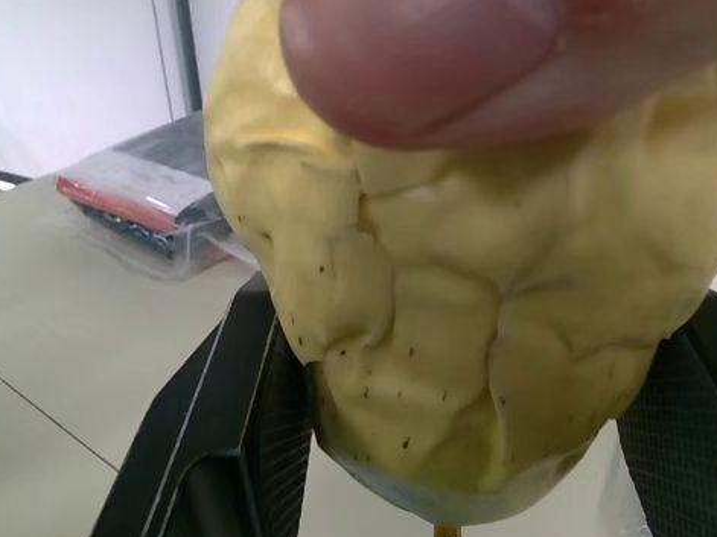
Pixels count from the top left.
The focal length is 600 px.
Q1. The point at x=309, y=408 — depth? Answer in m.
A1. 0.075 m

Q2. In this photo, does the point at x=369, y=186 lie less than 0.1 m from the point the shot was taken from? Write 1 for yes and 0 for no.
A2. 1

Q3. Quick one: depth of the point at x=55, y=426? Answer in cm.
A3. 38.5 cm

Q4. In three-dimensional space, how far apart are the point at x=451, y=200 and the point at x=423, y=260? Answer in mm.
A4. 6 mm

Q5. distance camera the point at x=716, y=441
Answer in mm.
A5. 61 mm

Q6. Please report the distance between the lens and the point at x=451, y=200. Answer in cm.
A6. 5.3 cm

